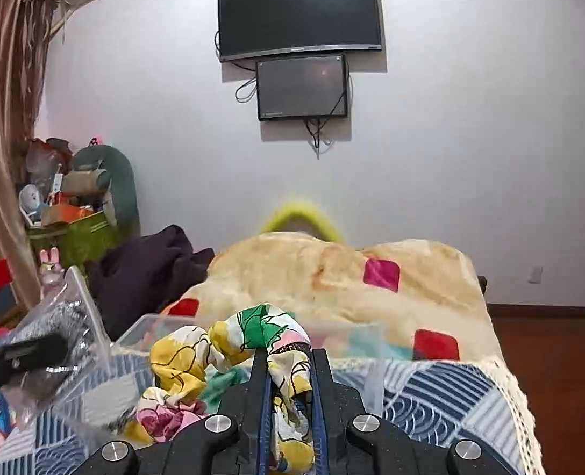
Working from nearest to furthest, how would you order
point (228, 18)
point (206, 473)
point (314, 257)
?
point (206, 473) → point (314, 257) → point (228, 18)

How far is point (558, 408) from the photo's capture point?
0.905 m

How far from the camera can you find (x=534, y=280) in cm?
145.1

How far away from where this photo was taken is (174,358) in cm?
12.5

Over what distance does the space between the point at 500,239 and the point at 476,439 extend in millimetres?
1546

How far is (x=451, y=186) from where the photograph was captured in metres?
1.428

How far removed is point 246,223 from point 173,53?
1010 millimetres

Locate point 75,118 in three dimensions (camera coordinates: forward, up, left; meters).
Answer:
(1.673, 0.798, 1.341)

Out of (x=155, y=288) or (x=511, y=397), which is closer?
(x=511, y=397)

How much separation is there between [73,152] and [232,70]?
3.714 feet

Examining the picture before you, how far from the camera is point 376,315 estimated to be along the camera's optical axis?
0.608 metres

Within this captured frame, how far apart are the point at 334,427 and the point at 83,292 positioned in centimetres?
18.0

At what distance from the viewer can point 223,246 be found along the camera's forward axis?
1.755 m

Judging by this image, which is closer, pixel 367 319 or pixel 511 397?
pixel 511 397

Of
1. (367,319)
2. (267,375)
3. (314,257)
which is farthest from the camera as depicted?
(314,257)

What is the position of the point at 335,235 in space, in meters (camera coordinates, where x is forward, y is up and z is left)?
(1.598, 0.011, -0.205)

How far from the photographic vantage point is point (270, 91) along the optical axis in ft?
4.561

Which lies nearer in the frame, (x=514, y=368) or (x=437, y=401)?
(x=437, y=401)

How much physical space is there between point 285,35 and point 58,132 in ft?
5.114

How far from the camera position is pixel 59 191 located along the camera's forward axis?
58.31 inches

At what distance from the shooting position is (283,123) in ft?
4.923

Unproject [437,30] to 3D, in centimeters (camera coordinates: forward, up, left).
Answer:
(121.4, 98.2, -66.4)

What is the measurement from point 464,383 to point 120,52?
208.9 centimetres
